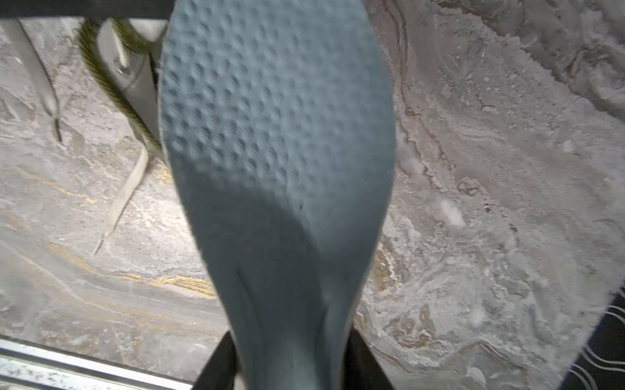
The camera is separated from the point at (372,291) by 0.29 m.
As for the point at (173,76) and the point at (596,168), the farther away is the point at (596,168).
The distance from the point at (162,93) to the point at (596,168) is 0.37 m.
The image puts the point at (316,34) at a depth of 0.07 m.
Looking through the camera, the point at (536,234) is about 0.29 m away.
